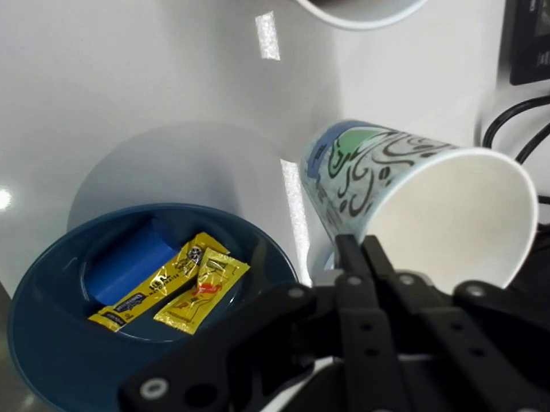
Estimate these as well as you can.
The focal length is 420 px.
Input: Which object lies further away from the lens, point column 155, row 315 or the white patterned cup located at column 355, row 171?
(A) point column 155, row 315 (B) the white patterned cup located at column 355, row 171
Output: (A)
Input: how far away is point column 128, row 244 from the camera in this shot
(A) 19.7 cm (B) 10.0 cm (C) 14.0 cm (D) 27.6 cm
Output: (D)
Input: From the camera, how far is point column 423, row 244?
(A) 7.8 cm (B) 15.4 cm (C) 10.9 cm (D) 21.7 cm
Output: (D)
Input: Which object, point column 418, row 157 or point column 309, row 46, has more distance to the camera?
(A) point column 309, row 46 (B) point column 418, row 157
Output: (A)
Input: Tell me the distance from the viewpoint to point column 154, row 356.
(A) 22.2 cm (B) 15.0 cm (C) 32.9 cm (D) 10.2 cm
Output: (C)
Input: Tell me if point column 428, row 119 is beyond 20 cm from the camera.
(A) Yes (B) No
Output: (A)
